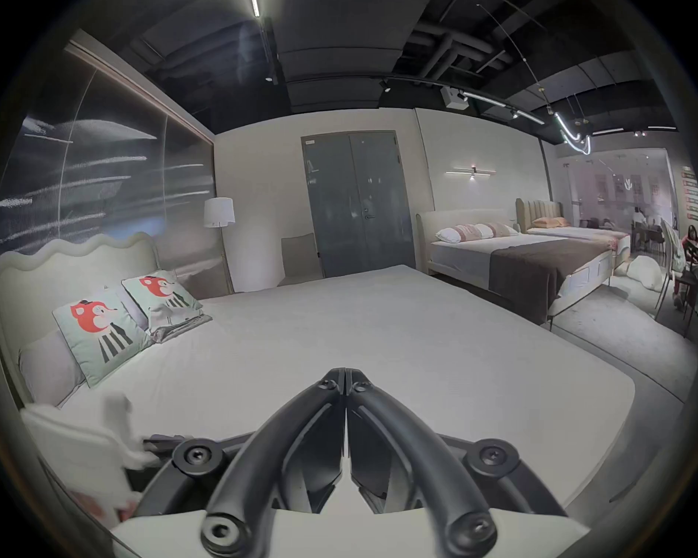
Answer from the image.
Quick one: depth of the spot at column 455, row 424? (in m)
approximately 0.250 m
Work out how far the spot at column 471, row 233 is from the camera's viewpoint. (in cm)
approximately 255.5 cm
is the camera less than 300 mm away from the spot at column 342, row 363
no
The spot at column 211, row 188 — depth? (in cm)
approximately 244.2 cm
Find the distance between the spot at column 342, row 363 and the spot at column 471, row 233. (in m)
approximately 2.817 m
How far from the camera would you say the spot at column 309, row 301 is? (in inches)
approximately 39.2 in
